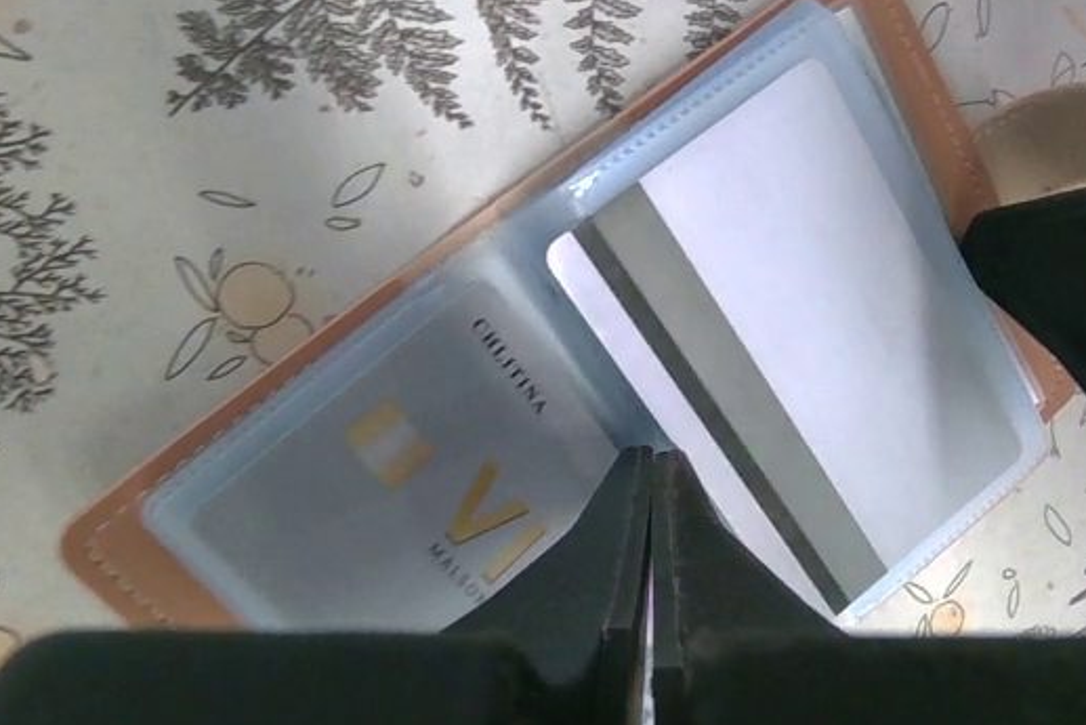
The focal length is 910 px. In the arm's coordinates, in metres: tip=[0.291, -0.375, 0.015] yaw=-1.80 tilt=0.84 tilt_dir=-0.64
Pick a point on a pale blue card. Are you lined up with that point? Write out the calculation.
Pale blue card: pixel (406, 473)
Where the gripper would land if lowered straight down: (633, 455)
Error right in the image ≈ -0.040 m
Error up in the image ≈ 0.003 m
Image right, in the arm's axes = (cos(yaw), sin(yaw)) = (cos(-1.80), sin(-1.80)) = (-0.227, -0.974)
Image up, in the arm's axes = (-sin(yaw), cos(yaw)) = (0.974, -0.227)
Move = error right · image right + error up · image up = -0.040 · (-0.227, -0.974) + 0.003 · (0.974, -0.227) = (0.012, 0.038) m
Target = tip + move = (0.291, -0.375) + (0.012, 0.038) = (0.303, -0.337) m
Distance to move = √(0.012² + 0.038²) = 0.040 m
Lined up (within 0.02 m)? 0.040 ≥ 0.02, so no
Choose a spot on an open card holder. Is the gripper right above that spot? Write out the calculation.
Open card holder: pixel (101, 541)
Where the gripper would land if lowered straight down: (633, 455)
Error right in the image ≈ -0.080 m
Error up in the image ≈ -0.004 m
Image right, in the arm's axes = (cos(yaw), sin(yaw)) = (cos(-1.80), sin(-1.80)) = (-0.227, -0.974)
Image up, in the arm's axes = (-sin(yaw), cos(yaw)) = (0.974, -0.227)
Move = error right · image right + error up · image up = -0.080 · (-0.227, -0.974) + (-0.004) · (0.974, -0.227) = (0.014, 0.079) m
Target = tip + move = (0.291, -0.375) + (0.014, 0.079) = (0.305, -0.296) m
Distance to move = √(0.014² + 0.079²) = 0.080 m
Lined up (within 0.02 m)? 0.080 ≥ 0.02, so no
